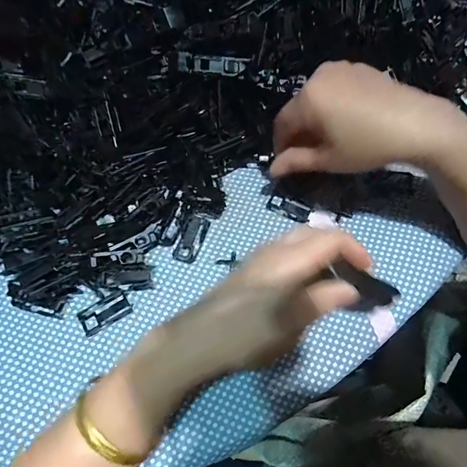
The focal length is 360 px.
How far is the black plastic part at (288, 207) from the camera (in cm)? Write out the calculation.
Edge pixels: (267, 201), (308, 216)
True span ~ 3.9 cm
Span in pixels = sqrt((308 - 267)**2 + (216 - 201)**2) = 44 px
Distance = focal length * true span / span in pixels = 360 * 3.9 / 44 = 31.9 cm
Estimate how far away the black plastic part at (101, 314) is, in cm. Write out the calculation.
Edge pixels: (81, 326), (127, 299)
True span ~ 4.2 cm
Span in pixels = sqrt((127 - 81)**2 + (326 - 299)**2) = 53 px
Distance = focal length * true span / span in pixels = 360 * 4.2 / 53 = 28.5 cm
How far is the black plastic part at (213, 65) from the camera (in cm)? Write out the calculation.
Edge pixels: (177, 61), (246, 68)
True span ~ 5.6 cm
Span in pixels = sqrt((246 - 177)**2 + (68 - 61)**2) = 69 px
Distance = focal length * true span / span in pixels = 360 * 5.6 / 69 = 29.2 cm
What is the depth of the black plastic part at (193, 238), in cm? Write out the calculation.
Edge pixels: (200, 214), (182, 262)
True span ~ 4.3 cm
Span in pixels = sqrt((200 - 182)**2 + (262 - 214)**2) = 51 px
Distance = focal length * true span / span in pixels = 360 * 4.3 / 51 = 30.4 cm
